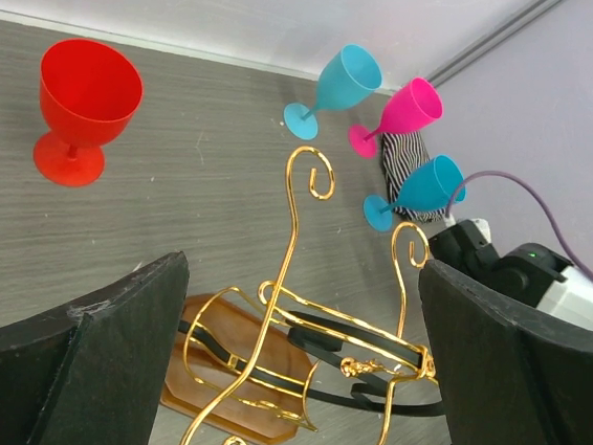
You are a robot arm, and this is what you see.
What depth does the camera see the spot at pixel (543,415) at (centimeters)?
7.2 cm.
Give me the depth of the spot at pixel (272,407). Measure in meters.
0.507 m.
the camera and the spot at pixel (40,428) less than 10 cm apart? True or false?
True.
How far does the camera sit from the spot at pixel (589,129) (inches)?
28.5 in.
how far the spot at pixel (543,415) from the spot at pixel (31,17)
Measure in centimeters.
66.3 cm.
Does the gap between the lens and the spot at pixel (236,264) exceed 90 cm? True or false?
False.
